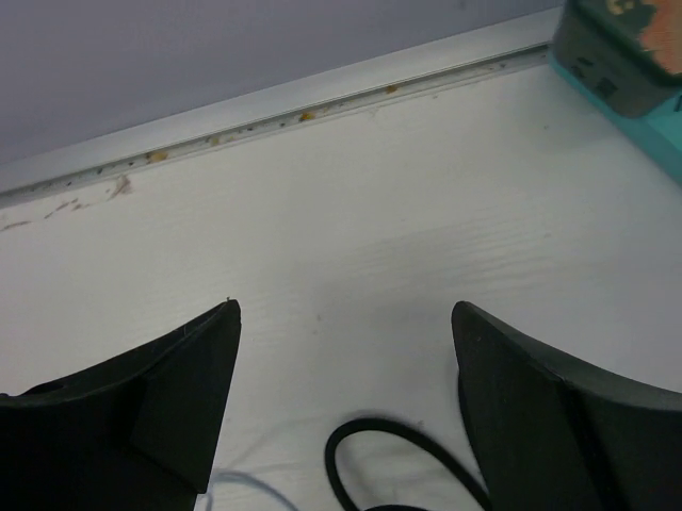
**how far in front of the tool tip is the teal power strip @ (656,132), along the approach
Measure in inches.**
Around 3.7 in to go.

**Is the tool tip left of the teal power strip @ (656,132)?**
yes

